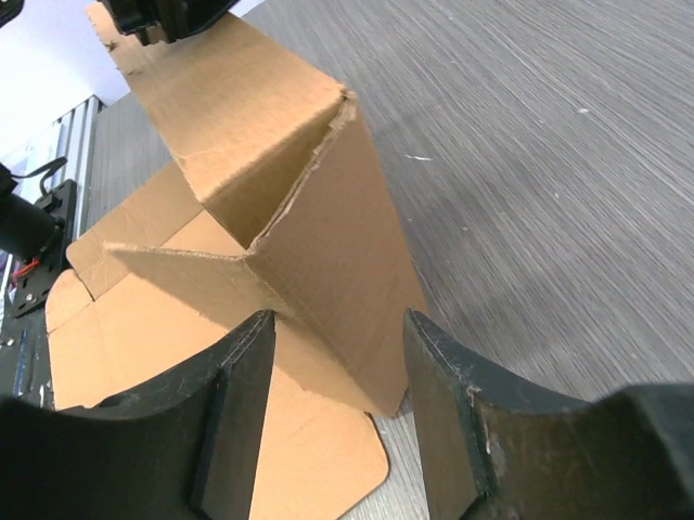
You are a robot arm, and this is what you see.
What's the depth of point [450, 185] in this frame in mm? Format: JSON

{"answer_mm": 321}

is point [135, 380] further away than 700 millimetres from cam
Format: JSON

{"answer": false}

For my depth test, please say which of point [684, 156] and point [684, 321] is the farther object. Format: JSON

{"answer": "point [684, 156]"}

Where along the depth axis is point [292, 480], counting from the camera in mm? Format: JSON

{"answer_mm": 263}

